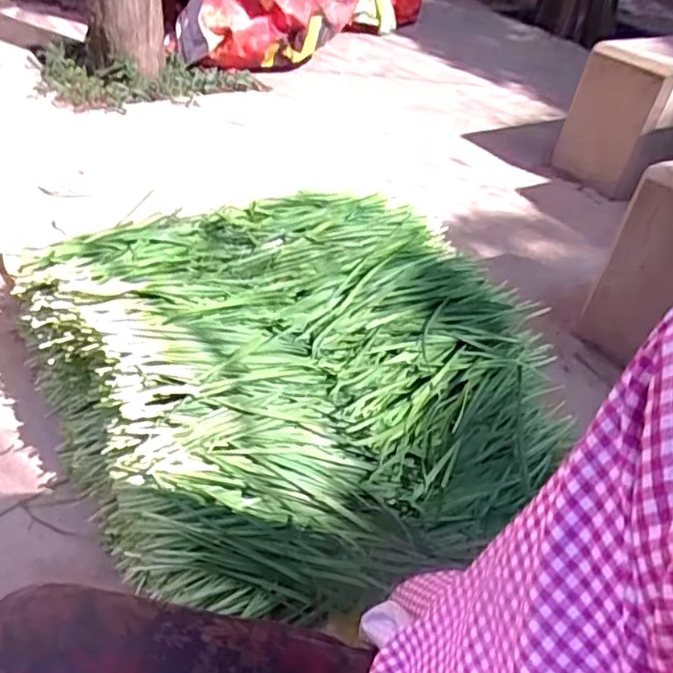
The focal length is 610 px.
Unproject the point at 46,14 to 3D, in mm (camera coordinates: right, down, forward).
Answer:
(-981, -1076, 2108)

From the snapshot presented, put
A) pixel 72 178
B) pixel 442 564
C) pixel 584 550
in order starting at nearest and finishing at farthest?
pixel 584 550
pixel 442 564
pixel 72 178

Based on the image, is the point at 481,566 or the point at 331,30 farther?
the point at 331,30

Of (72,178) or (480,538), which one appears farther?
(72,178)

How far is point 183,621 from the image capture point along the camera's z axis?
1.128ft

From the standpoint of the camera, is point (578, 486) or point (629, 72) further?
point (629, 72)

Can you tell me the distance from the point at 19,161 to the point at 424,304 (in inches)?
45.90

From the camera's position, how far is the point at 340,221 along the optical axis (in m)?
0.997

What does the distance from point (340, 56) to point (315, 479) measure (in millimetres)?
1933

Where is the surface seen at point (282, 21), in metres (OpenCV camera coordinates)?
(-0.155, -0.870, 1.789)

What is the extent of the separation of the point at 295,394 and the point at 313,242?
0.992ft

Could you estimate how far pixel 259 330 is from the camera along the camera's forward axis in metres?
0.770

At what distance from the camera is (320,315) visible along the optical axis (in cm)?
84.2

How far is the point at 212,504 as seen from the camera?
65.6 centimetres

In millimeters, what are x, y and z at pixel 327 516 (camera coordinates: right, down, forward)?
(-11, 205, 681)

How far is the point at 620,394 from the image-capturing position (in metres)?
0.199

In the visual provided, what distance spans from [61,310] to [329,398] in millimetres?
350

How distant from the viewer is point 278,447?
27.02 inches

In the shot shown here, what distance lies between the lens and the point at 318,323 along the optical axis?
2.730ft

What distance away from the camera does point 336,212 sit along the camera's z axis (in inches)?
40.25

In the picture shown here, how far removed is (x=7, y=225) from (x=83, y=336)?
70.5cm

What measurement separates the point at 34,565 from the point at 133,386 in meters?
0.295

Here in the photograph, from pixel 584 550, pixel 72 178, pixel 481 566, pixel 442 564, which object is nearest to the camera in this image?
pixel 584 550
